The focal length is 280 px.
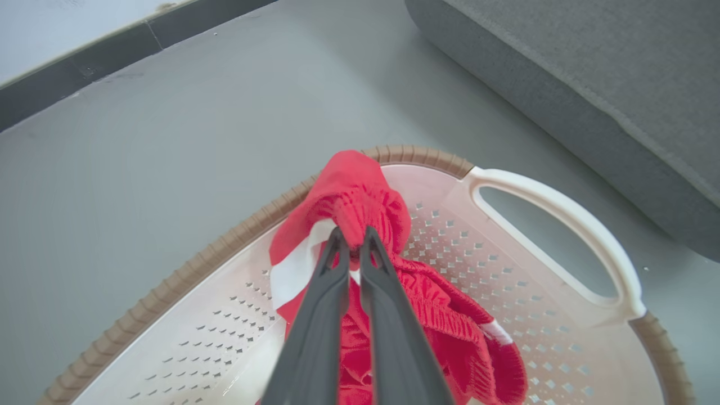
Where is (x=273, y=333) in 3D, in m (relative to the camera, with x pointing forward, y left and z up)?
(0.286, 0.091, -0.124)

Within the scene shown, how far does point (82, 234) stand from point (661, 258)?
76.3 cm

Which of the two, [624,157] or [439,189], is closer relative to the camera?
[439,189]

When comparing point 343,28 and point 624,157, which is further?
point 343,28

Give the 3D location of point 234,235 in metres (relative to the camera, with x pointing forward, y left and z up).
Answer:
(0.169, 0.078, -0.012)

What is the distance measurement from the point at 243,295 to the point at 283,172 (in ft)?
0.681

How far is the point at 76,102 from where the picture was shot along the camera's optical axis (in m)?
0.415

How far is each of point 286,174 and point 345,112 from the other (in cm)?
13.6

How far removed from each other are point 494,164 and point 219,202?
0.386 m

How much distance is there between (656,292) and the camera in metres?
0.318

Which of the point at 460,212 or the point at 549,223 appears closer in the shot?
the point at 460,212

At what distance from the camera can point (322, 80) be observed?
0.444 m

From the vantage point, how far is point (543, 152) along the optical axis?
0.393 meters

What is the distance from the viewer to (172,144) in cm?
39.3

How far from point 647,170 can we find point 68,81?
2.523 ft

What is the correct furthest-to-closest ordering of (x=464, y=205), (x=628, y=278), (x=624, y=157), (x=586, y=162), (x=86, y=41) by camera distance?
(x=86, y=41), (x=586, y=162), (x=624, y=157), (x=464, y=205), (x=628, y=278)

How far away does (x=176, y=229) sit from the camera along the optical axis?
34.7cm

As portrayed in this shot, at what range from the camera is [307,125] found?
0.412 meters

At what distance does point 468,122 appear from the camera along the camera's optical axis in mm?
412

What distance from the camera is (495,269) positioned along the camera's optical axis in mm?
196

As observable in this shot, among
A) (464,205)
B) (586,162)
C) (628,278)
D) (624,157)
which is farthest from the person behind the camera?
(586,162)

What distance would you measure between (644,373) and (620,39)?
24.9cm

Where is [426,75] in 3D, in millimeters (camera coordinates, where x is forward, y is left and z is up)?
(448, -112, 235)
